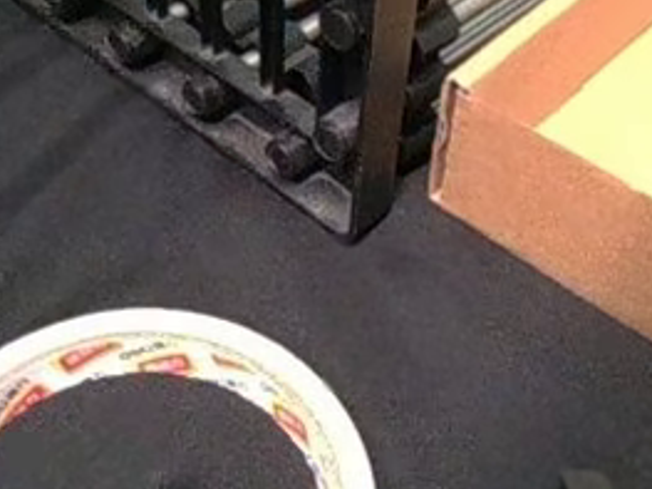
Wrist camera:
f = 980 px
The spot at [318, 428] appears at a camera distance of 19.2 centimeters.
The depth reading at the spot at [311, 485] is 19.6 centimeters.
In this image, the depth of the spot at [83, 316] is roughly 22.2 centimeters.
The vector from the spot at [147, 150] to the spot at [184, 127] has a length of 1.3 centimeters.
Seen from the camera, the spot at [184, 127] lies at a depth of 26.8 centimeters.
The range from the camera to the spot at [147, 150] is 26.1 centimeters.
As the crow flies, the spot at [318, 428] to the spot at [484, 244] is 7.3 centimeters.
